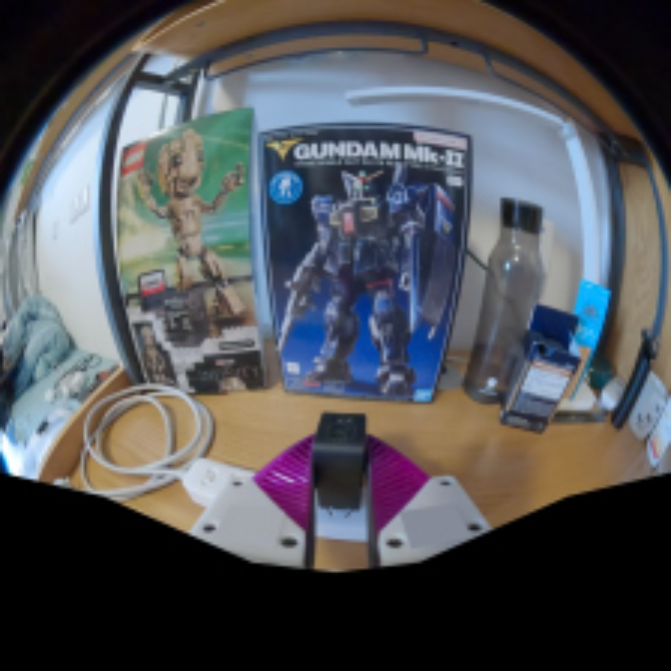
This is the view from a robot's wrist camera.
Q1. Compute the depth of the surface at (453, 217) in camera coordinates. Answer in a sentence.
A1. Measured from the camera, the surface at (453, 217) is 19.8 centimeters away.

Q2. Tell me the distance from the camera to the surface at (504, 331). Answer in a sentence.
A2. The range from the camera to the surface at (504, 331) is 25.2 centimeters.

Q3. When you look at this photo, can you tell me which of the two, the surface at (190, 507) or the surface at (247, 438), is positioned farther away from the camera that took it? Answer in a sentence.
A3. Looking at the surface at (190, 507) and the surface at (247, 438), the one further back is the surface at (247, 438).

